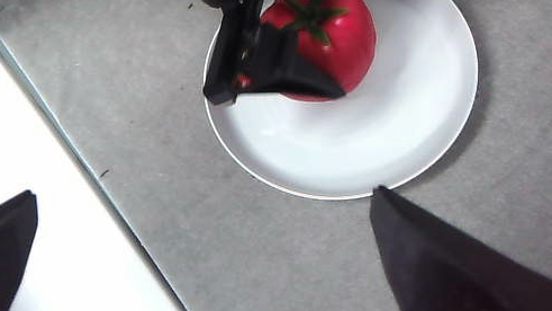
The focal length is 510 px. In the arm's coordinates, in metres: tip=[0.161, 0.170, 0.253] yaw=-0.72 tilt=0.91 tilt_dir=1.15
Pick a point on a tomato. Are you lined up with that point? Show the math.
Tomato: pixel (328, 15)
Going straight down, the gripper lands at: (335, 296)
Offset right in the image ≈ 0.024 m
Offset up in the image ≈ 0.144 m
Image right, in the arm's axes = (cos(yaw), sin(yaw)) = (cos(-0.72), sin(-0.72)) = (0.752, -0.659)
Image up, in the arm's axes = (-sin(yaw), cos(yaw)) = (0.659, 0.752)
Move = offset right × image right + offset up × image up = 0.024 × (0.752, -0.659) + 0.144 × (0.659, 0.752) = (0.113, 0.092) m
Target = tip + move = (0.161, 0.170) + (0.113, 0.092) = (0.274, 0.262) m
Length of the move = √(0.113² + 0.092²) = 0.146 m
Lined up (within 0.02 m)? 0.146 ≥ 0.02, so no
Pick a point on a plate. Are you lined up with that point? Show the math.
Plate: pixel (381, 134)
Going straight down, the gripper lands at: (335, 296)
Offset right in the image ≈ 0.042 m
Offset up in the image ≈ 0.099 m
Image right, in the arm's axes = (cos(yaw), sin(yaw)) = (cos(-0.72), sin(-0.72)) = (0.752, -0.659)
Image up, in the arm's axes = (-sin(yaw), cos(yaw)) = (0.659, 0.752)
Move = offset right × image right + offset up × image up = 0.042 × (0.752, -0.659) + 0.099 × (0.659, 0.752) = (0.097, 0.047) m
Target = tip + move = (0.161, 0.170) + (0.097, 0.047) = (0.258, 0.217) m
Length of the move = √(0.097² + 0.047²) = 0.108 m
Lined up (within 0.02 m)? 0.108 ≥ 0.02, so no
